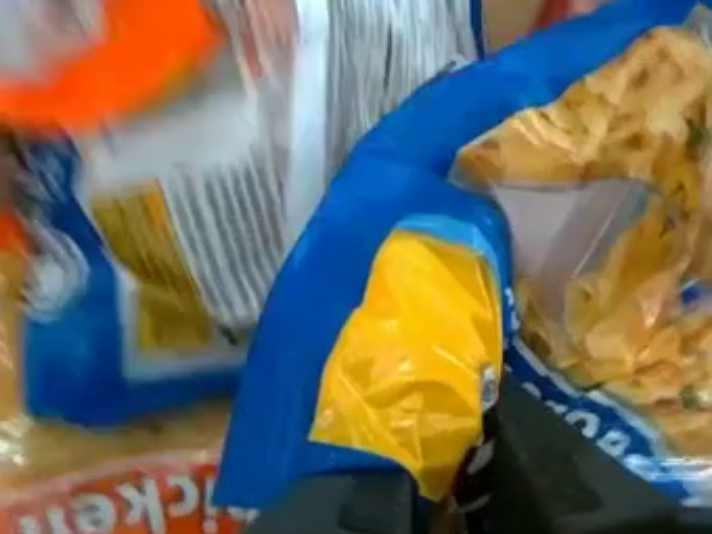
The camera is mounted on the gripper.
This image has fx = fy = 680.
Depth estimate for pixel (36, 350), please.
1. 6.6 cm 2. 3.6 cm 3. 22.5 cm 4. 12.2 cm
4.
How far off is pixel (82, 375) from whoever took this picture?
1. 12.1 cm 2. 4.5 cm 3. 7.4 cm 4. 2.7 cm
1.
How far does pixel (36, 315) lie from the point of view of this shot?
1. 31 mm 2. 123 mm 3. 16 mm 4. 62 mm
2.
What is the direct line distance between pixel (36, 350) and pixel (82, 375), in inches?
0.4 in
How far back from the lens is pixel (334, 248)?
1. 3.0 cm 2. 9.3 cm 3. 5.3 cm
2.
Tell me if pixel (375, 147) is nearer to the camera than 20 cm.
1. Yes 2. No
1.
